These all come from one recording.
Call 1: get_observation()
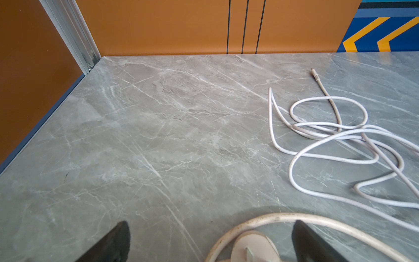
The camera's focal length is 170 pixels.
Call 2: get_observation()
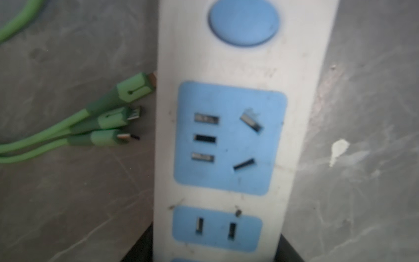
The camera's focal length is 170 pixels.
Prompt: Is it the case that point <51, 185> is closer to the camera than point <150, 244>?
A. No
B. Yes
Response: A.

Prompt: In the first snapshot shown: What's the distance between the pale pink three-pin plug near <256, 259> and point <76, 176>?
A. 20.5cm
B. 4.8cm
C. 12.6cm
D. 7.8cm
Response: A.

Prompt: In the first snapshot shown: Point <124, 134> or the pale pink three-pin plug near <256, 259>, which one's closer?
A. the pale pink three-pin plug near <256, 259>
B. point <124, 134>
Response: A.

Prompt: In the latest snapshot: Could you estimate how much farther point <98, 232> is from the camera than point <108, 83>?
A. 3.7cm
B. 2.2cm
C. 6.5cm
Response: B.

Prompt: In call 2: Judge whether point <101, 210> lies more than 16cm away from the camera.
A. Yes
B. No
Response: B.

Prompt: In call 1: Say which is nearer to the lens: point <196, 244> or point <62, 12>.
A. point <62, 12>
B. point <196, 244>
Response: B.

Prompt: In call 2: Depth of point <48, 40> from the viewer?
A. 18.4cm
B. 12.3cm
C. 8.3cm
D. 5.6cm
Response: C.

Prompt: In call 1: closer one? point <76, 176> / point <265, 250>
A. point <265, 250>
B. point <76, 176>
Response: A.

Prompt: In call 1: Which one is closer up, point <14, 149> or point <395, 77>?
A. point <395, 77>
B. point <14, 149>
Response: B.

